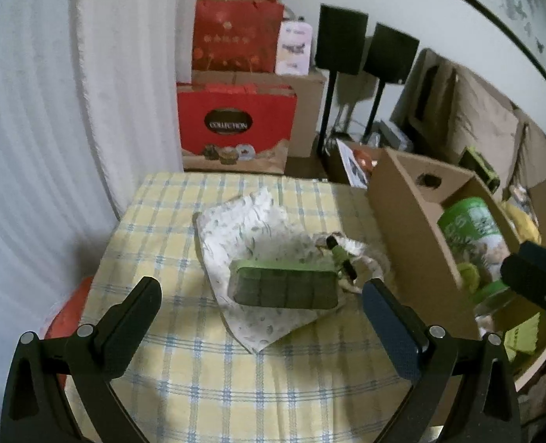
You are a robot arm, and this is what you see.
Between the checked tablecloth at [224, 388] and the white patterned cloth at [247, 232], the one that comes first in depth is the checked tablecloth.
The point at [284, 302] lies at roughly 9 inches from the camera.
The green flat case at [284, 285] appears at a camera distance of 9 inches.
